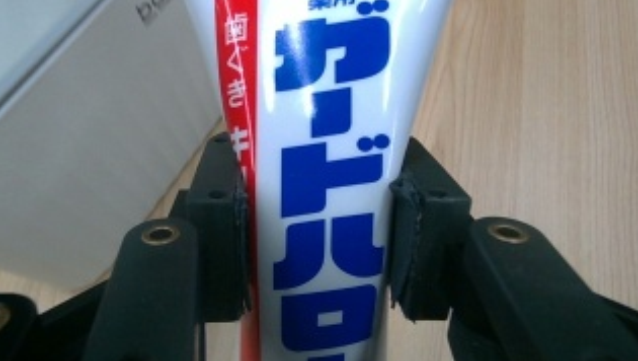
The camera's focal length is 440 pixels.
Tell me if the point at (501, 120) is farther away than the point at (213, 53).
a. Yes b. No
a.
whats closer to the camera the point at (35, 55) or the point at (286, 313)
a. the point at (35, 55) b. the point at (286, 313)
b.
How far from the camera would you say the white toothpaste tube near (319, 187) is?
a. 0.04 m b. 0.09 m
b.
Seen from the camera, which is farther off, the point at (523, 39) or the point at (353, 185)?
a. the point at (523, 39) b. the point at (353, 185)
a.
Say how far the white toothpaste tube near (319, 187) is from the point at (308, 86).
0.02 m
